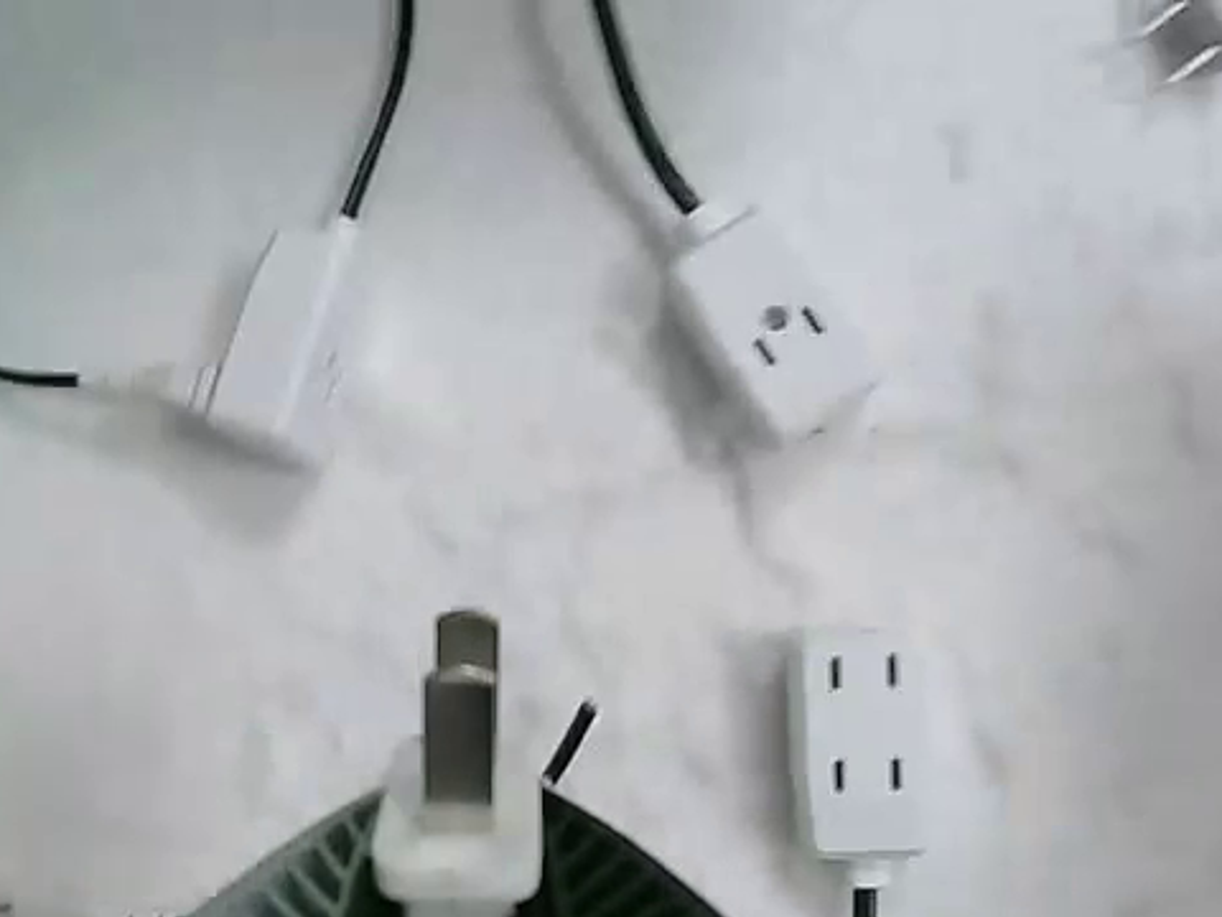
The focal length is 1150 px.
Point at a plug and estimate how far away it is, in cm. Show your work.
Position in the image: (775, 337)
Opposite edges: (685, 225), (836, 414)
Size in pixels = √((836 − 685)² + (414 − 225)²) = 242 px
Physical size ≈ 5.4 cm
Depth = focal length × physical size / size in pixels = 1150 × 5.4 / 242 = 25.7 cm
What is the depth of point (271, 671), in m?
0.28
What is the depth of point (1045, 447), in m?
0.25
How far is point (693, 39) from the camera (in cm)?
25.8
